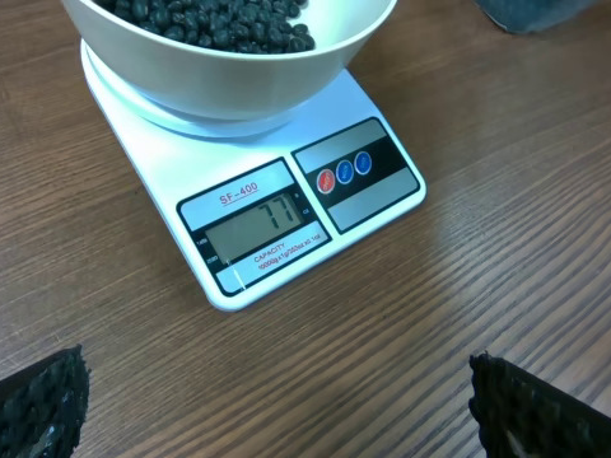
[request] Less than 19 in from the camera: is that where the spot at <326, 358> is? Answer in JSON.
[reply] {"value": true}
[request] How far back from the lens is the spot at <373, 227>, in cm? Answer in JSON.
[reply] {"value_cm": 24.3}
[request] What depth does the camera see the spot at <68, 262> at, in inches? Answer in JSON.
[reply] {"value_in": 8.1}
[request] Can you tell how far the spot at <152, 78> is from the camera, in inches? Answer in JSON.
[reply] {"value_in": 6.7}
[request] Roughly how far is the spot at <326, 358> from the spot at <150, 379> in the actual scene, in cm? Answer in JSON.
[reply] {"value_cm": 9.0}
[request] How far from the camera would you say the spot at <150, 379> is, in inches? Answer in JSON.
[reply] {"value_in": 7.7}
